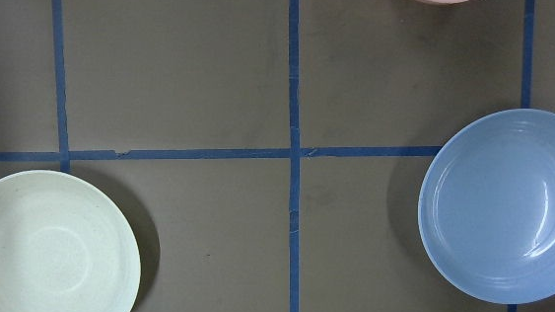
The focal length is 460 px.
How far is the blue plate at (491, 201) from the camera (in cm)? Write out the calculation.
Actual size ≈ 19.1 cm
Edge pixels: (491, 115), (491, 301)
Size in pixels = 301 − 115 = 186 px
Depth = focal length × actual size / size in pixels = 460 × 19.1 / 186 = 47.2 cm
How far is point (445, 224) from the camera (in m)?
0.482
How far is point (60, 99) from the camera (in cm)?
48.5
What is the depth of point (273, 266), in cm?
50.1
